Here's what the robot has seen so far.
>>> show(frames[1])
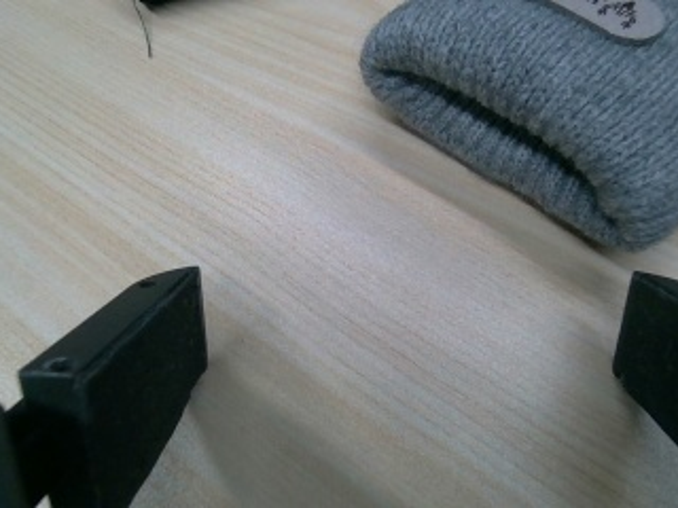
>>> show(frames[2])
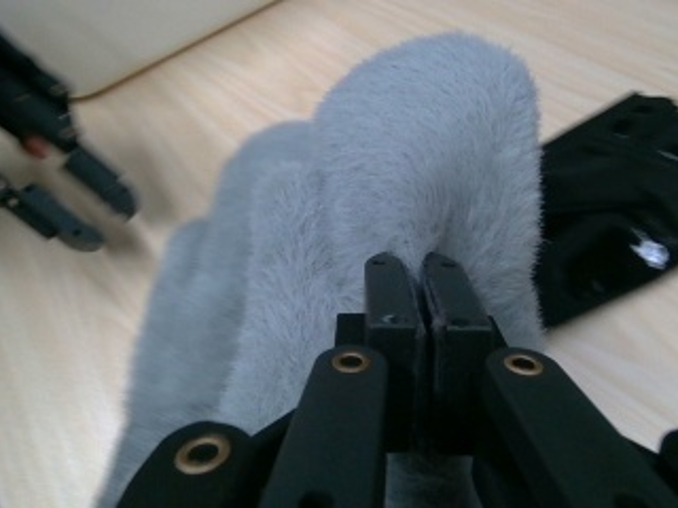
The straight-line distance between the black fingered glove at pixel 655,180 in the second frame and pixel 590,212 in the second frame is 41 millimetres.
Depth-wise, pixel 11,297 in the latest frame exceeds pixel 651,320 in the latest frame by 62 millimetres.
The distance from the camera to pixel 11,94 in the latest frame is 232 millimetres.
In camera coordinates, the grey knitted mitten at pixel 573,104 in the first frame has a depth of 88 millimetres.
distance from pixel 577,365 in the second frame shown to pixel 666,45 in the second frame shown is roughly 238 millimetres
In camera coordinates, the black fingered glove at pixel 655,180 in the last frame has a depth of 218 millimetres.
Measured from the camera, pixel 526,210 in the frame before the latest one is 116 millimetres away.
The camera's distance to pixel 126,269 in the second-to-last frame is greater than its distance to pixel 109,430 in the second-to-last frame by 54 millimetres.
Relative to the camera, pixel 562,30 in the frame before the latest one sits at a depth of 91 millimetres.
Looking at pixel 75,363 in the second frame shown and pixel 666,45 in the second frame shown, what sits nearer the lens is pixel 75,363 in the second frame shown.
